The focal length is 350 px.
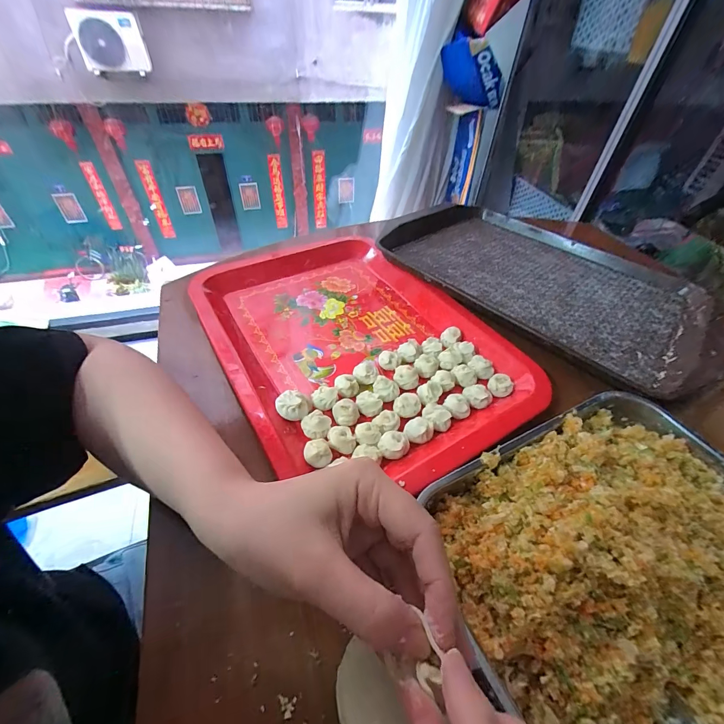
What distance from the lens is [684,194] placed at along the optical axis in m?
0.775

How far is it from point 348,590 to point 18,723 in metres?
0.231

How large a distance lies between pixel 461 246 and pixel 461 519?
42.8 centimetres

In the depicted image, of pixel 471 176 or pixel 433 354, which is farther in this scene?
pixel 471 176

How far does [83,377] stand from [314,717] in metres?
0.273

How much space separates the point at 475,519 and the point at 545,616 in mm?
63

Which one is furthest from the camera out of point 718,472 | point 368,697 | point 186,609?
point 718,472

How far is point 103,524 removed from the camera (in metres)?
0.813

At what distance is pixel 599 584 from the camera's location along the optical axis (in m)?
0.194

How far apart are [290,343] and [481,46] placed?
1.169 meters

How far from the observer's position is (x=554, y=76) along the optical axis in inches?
40.27

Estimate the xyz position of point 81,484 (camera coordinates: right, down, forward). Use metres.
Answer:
(-0.352, 0.154, 0.432)

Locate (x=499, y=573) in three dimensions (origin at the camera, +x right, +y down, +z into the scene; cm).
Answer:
(7.8, 12.1, 19.7)

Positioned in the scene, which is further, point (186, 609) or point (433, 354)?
point (433, 354)

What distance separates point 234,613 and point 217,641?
0.62 inches

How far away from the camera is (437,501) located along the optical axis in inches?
9.76

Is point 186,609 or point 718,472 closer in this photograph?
point 186,609

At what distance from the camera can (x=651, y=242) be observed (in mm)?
834

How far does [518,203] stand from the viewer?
3.787ft

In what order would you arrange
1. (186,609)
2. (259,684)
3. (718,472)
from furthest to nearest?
(718,472), (186,609), (259,684)

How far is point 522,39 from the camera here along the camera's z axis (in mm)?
995

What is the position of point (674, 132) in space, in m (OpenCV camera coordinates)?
(0.647, -0.475, 0.716)

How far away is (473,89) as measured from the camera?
3.576ft
